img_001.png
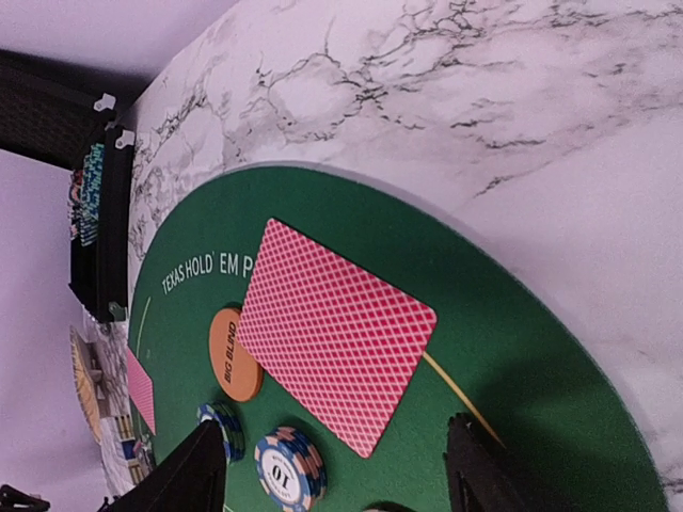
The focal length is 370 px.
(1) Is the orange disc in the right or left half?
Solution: left
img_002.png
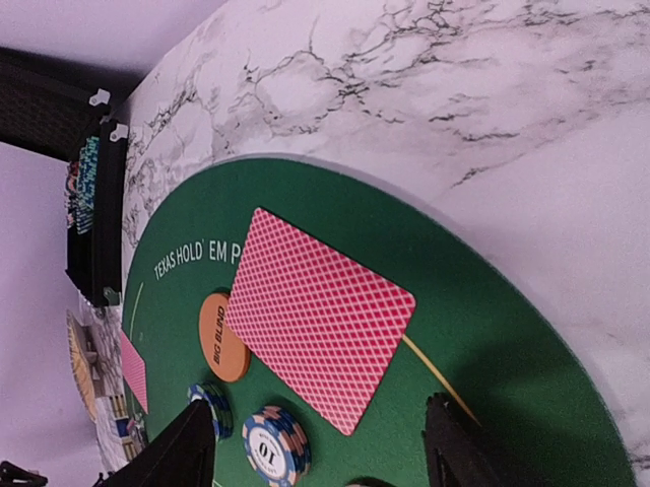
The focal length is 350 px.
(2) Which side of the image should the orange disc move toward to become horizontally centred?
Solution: right
